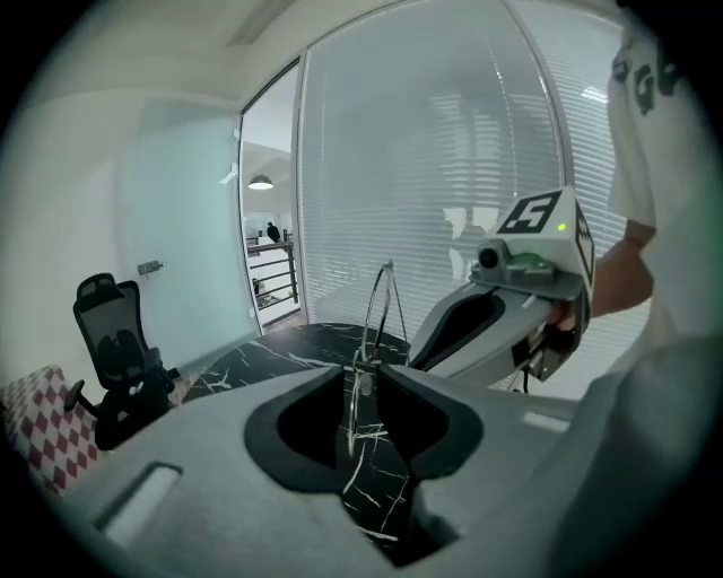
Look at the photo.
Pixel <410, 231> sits 59 cm from the camera.
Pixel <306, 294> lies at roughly 99 cm from the camera.
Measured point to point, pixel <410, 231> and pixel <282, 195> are 281 cm apart.
